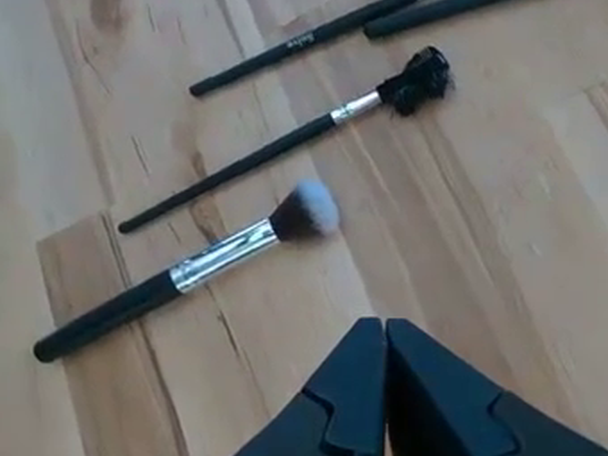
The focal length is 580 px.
i need the depth for the spot at column 422, row 235
Report lengths in cm. Answer in JSON. -> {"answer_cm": 21.3}
Measure the spot at column 99, row 9 to the spot at column 524, row 247, straight line. Report lengths in cm. Answer in JSON. -> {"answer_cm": 22.5}
quick q: the spot at column 524, row 247 farther from cam than the spot at column 351, row 351? Answer in JSON. -> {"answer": true}
Depth estimate for the spot at column 582, row 338, please. Report lengths in cm. Answer in JSON. -> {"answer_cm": 18.8}
Which one is farther, camera-wise: the spot at column 99, row 9 or the spot at column 354, row 202? Answer in JSON. -> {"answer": "spot at column 99, row 9"}
distance camera the spot at column 102, row 228
Report lengths in cm. Answer in JSON. -> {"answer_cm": 25.6}
